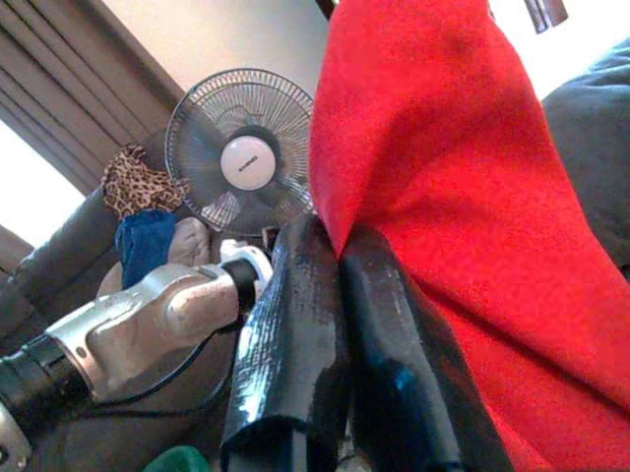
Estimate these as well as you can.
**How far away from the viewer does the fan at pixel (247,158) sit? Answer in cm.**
78.5cm

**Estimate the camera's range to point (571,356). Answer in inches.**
3.7in

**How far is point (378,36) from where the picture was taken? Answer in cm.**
8.1cm

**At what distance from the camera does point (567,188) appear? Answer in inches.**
4.3in

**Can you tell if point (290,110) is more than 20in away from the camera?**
yes

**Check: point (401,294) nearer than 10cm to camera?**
yes

